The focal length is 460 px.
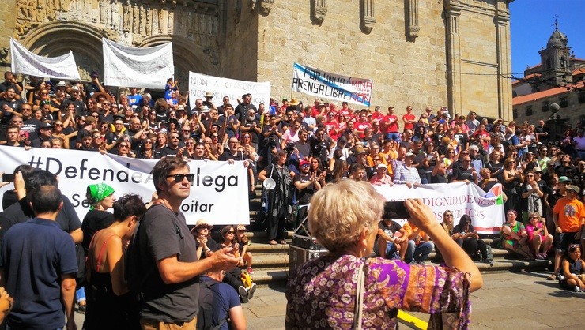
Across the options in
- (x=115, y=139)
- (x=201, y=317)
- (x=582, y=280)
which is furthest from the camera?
(x=115, y=139)

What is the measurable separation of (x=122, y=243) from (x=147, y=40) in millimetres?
15751

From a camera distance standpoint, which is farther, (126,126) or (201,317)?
(126,126)

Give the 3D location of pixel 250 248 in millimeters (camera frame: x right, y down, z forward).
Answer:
(-678, 1338, 7359)

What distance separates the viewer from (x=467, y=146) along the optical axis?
13.0m

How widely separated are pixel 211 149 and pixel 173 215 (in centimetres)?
637

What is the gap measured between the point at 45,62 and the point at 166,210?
40.6 feet

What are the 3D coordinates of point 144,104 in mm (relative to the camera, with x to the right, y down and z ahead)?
(-3879, -1583, 12008)

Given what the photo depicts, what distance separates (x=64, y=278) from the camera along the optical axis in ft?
10.2

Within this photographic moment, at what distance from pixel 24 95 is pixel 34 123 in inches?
188

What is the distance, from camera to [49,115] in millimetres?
9547

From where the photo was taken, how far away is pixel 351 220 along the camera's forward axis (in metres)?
1.78

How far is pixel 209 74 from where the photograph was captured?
18703mm

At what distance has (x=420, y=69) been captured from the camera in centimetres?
1898

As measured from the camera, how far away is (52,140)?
24.3 ft

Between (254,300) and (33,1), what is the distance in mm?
15039

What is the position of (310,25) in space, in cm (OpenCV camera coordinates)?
(67, -522, 1716)

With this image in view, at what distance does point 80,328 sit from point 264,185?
3.68 m

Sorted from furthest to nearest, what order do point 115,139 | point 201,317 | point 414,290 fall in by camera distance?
1. point 115,139
2. point 201,317
3. point 414,290

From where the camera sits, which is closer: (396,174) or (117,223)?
(117,223)

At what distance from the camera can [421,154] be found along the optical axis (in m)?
10.8

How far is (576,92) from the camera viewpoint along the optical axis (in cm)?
4641
